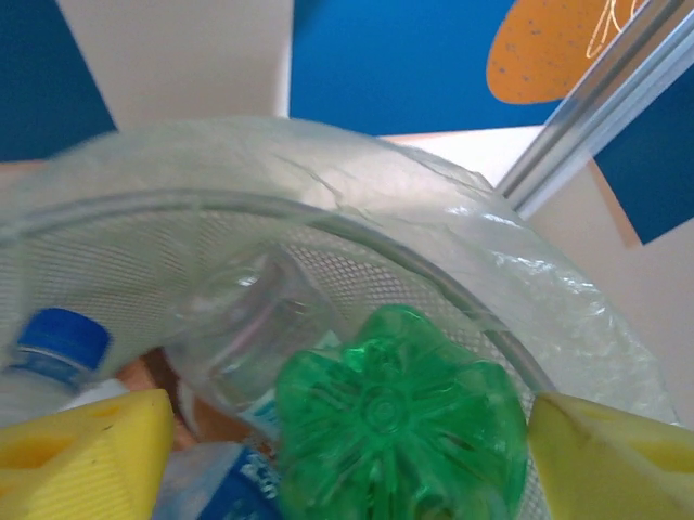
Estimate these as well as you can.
What's the camera depth reading for the bin located at (325, 199)? Roughly is fine. Reply in plain English.
Answer: I'd say 0.14m.
What's the camera depth reading for the green bottle located at (395, 416)? Roughly is fine. Reply in plain English.
Answer: I'd say 0.10m.
What's the camera depth reading for the surface at (491, 420)? Roughly is fine. Reply in plain English.
Answer: I'd say 0.10m.
What's the camera depth reading for the surface at (488, 33)? Roughly is fine. Reply in plain English.
Answer: I'd say 0.29m.
What's the camera depth reading for the surface at (611, 336)? Roughly is fine. Reply in plain English.
Answer: I'd say 0.13m.
What's the camera depth reading for the surface at (166, 141)? Roughly is fine. Reply in plain English.
Answer: I'd say 0.14m.
How far does the surface at (621, 317) lie from the point of view of this shot? Roughly is fine. Reply in plain English.
Answer: Around 0.13m.
camera to the surface at (383, 278) distance pls
Roughly is fine. Reply in plain English.
Answer: The surface at (383, 278) sits about 0.15m away.
